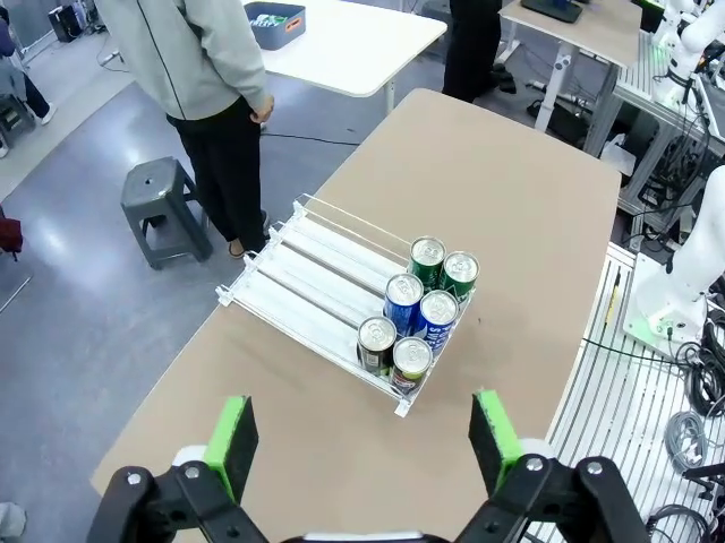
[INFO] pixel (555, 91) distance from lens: 157.9 cm
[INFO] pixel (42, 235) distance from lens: 194.5 cm
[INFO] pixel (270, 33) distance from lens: 113.1 cm
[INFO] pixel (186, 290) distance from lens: 174.7 cm
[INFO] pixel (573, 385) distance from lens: 74.4 cm
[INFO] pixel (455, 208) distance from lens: 80.6 cm
